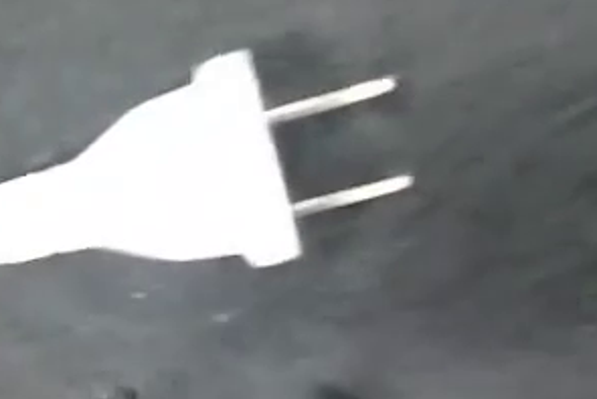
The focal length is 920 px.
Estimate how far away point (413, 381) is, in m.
0.131
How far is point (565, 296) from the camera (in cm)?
12.2
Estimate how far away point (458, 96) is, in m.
0.108
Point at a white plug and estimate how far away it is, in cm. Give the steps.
Pixel: (183, 183)
Edge pixels: (180, 88), (180, 260)
Span in the image = 260 - 88 = 172 px
True span ≈ 2.2 cm
Depth = focal length · true span / span in the image = 920 · 2.2 / 172 = 11.8 cm
